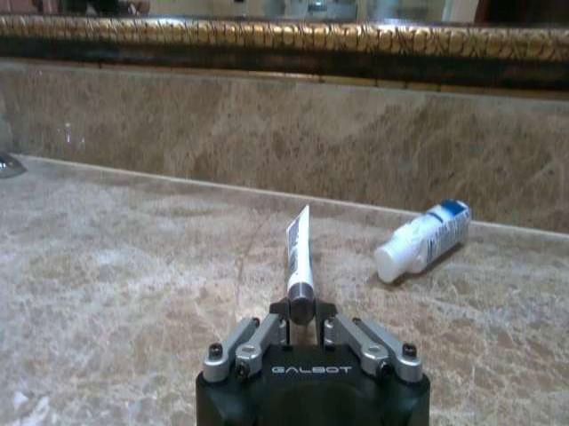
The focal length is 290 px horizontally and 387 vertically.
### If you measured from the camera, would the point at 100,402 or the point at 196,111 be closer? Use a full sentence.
Depth-wise, of the point at 100,402 and the point at 196,111, the nearer is the point at 100,402.

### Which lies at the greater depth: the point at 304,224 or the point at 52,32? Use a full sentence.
Given the point at 304,224 and the point at 52,32, the farther one from the lens is the point at 52,32.

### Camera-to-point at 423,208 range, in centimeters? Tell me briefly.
The point at 423,208 is at a depth of 38.7 centimetres.

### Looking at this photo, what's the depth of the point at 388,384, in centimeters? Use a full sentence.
The distance from the camera to the point at 388,384 is 11.9 centimetres.

